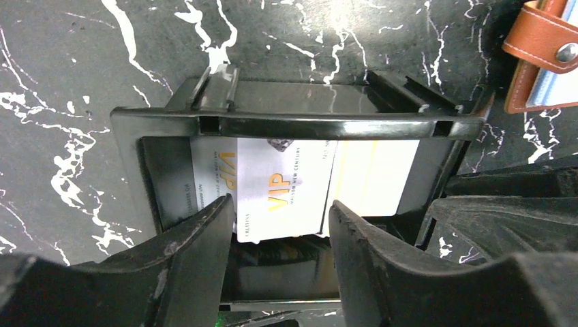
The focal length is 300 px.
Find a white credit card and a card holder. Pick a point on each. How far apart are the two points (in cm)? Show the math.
White credit card: pixel (283, 172), depth ≈ 16.8 cm
Card holder: pixel (540, 33), depth ≈ 14.8 cm
Offset in the image plane ≈ 14.9 cm
Depth offset = 16.8 - 14.8 = 2.0 cm
Total distance = √(offset in the image plane² + depth offset²) = √(14.9² + 2.0²) = 15.0 cm
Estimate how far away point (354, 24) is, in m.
0.16
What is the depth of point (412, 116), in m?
0.11
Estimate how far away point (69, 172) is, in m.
0.20
